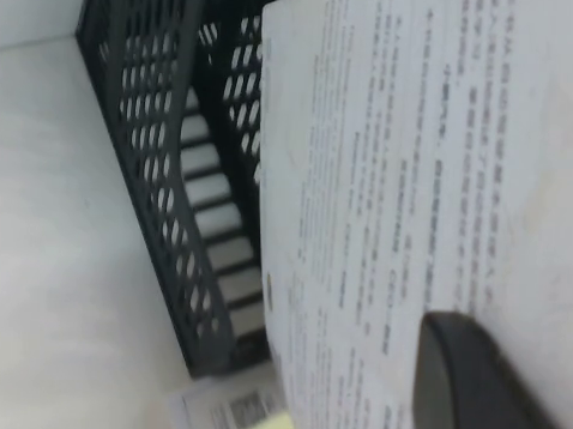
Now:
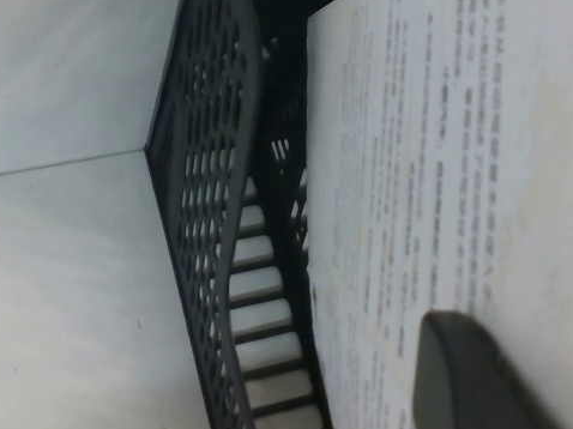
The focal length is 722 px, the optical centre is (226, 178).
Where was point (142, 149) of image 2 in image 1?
[74, 34]
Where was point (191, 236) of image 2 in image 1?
[133, 112]
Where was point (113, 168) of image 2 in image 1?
[45, 54]
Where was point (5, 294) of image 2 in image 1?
out of view
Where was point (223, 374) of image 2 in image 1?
[174, 235]
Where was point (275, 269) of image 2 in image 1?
[215, 143]
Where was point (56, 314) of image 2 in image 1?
[1, 196]
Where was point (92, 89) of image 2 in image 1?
out of view
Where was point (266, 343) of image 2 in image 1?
[211, 212]
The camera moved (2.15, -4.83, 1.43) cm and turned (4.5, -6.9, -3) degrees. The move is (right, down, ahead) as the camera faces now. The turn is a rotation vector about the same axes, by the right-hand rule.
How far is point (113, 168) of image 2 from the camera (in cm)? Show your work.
Match in image 1: (45, 54)
Lens distortion: small
With the camera's turn undone = (45, 54) rotated by (-4.5, 6.9, 3) degrees = (142, 107)
Shift in y = 107 - 168 = -61 px
Pixels from centre = 107 - 178 = -71 px
Depth = (focal length × move down - pixels from centre × move ahead) / shift = (722 × (-4.83) - (-71) × 1.43) / (-61) = (-3487.26 - (-101.53)) / (-61) = -3385.73 / (-61) = 55.5 cm
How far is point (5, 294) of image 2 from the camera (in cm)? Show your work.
Match in image 1: out of view, so can't triangulate
Estimated depth ≈ 50.2 cm
